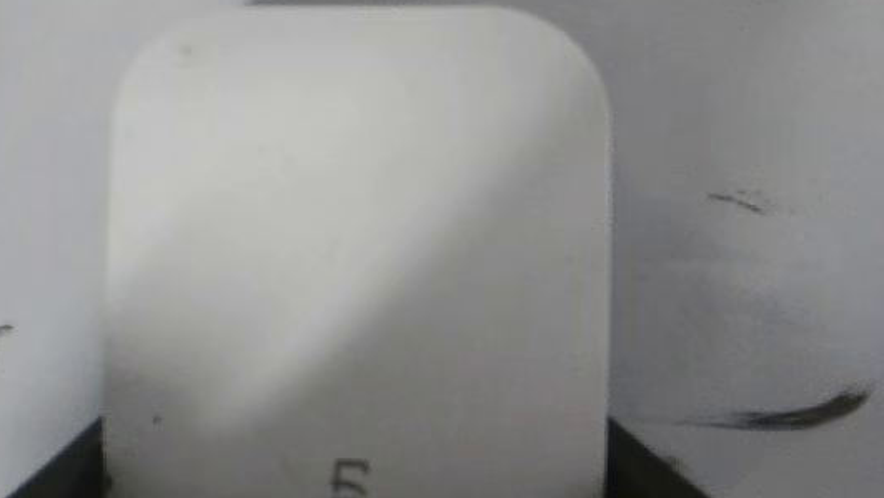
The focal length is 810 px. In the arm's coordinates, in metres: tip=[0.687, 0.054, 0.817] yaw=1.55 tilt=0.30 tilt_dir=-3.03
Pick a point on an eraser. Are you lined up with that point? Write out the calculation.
Eraser: pixel (352, 377)
Where the gripper would land: (347, 465)
Offset right in the picture ≈ 0.001 m
Offset up in the picture ≈ 0.019 m
Picture right, in the arm's axes = (cos(yaw), sin(yaw)) = (cos(1.55), sin(1.55)) = (0.021, 1.000)
Picture up, in the arm's axes = (-sin(yaw), cos(yaw)) = (-1.000, 0.021)
Move = offset right × picture right + offset up × picture up = 0.001 × (0.021, 1.000) + 0.019 × (-1.000, 0.021) = (-0.019, 0.001) m
Goal = tip + move = (0.687, 0.054) + (-0.019, 0.001) = (0.668, 0.055) m
Length of the move = √((-0.019)² + 0.001²) = 0.019 m
Lined up (within 0.02 m)? 0.019 < 0.02, so yes
